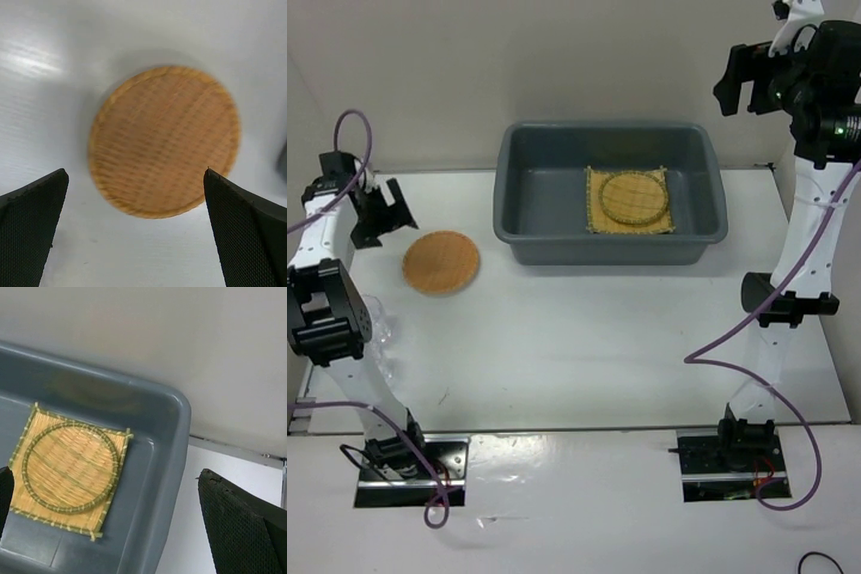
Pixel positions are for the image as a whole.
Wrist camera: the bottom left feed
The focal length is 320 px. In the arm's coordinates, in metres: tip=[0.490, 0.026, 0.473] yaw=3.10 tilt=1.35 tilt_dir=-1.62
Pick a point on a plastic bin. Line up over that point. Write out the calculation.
Plastic bin: pixel (168, 484)
Where the gripper would land: (107, 565)
Error right in the image ≈ 0.086 m
Error up in the image ≈ 0.097 m
Image right, in the arm's axes = (cos(yaw), sin(yaw)) = (cos(3.10), sin(3.10)) = (-0.999, 0.042)
Image up, in the arm's axes = (-sin(yaw), cos(yaw)) = (-0.042, -0.999)
Move = error right · image right + error up · image up = 0.086 · (-0.999, 0.042) + 0.097 · (-0.042, -0.999) = (-0.090, -0.093) m
Goal = tip + move = (0.490, 0.026) + (-0.090, -0.093) = (0.400, -0.067) m
Distance to move = √((-0.090)² + (-0.093)²) = 0.129 m
Lined up to begin with (within 0.02 m)? 0.129 ≥ 0.02, so no
